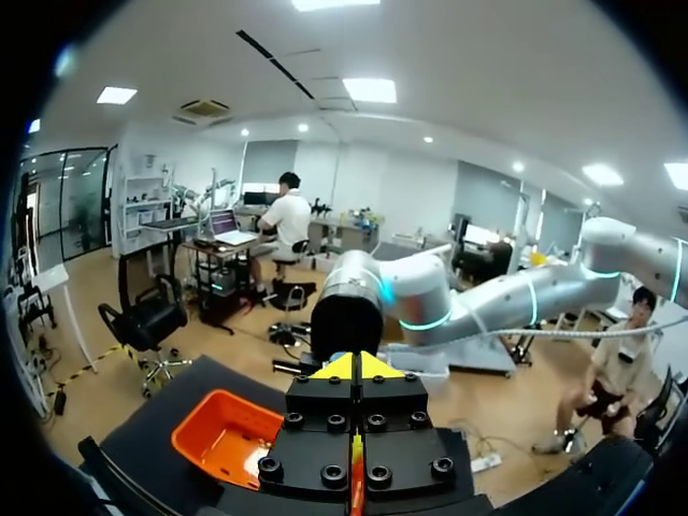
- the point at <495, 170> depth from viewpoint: 4.14 m
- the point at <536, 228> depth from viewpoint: 4.27 m
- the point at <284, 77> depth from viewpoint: 1.89 m
